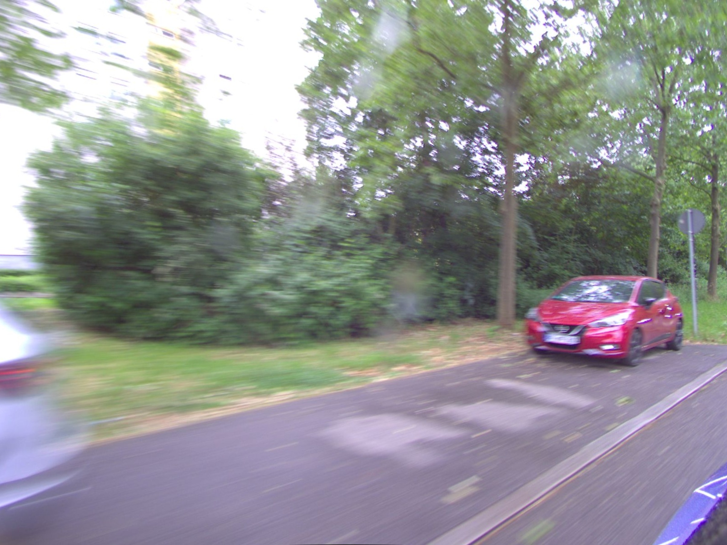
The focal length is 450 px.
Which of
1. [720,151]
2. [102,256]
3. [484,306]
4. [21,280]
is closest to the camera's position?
[21,280]

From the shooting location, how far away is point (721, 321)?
40.8ft

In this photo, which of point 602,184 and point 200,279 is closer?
point 200,279

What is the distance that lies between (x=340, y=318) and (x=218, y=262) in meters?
3.72

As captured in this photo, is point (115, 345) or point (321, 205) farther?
point (321, 205)

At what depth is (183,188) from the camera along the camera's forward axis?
9.89 metres

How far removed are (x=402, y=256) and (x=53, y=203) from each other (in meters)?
9.40

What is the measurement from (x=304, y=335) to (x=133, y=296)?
358 cm

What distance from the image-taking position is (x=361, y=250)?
45.1ft

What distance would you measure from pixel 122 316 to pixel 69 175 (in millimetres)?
3698

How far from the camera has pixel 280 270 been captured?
981 centimetres

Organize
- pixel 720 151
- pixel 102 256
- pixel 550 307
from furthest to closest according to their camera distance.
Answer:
pixel 720 151
pixel 102 256
pixel 550 307

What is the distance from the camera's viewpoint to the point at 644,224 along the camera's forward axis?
87.2 ft

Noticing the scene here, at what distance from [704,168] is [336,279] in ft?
83.2

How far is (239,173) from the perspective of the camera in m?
11.6

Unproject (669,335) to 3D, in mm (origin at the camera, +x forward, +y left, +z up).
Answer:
(8559, -5646, -1118)

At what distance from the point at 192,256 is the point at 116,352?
2.39 m

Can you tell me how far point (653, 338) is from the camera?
26.3ft

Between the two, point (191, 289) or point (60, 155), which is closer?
point (191, 289)

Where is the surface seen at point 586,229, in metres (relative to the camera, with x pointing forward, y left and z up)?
(25.70, -12.48, 2.33)

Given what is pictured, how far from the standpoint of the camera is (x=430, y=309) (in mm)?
13644

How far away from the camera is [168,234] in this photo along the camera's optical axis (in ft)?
33.5

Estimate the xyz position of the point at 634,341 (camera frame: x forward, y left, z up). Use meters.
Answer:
(7.34, -4.29, -1.06)
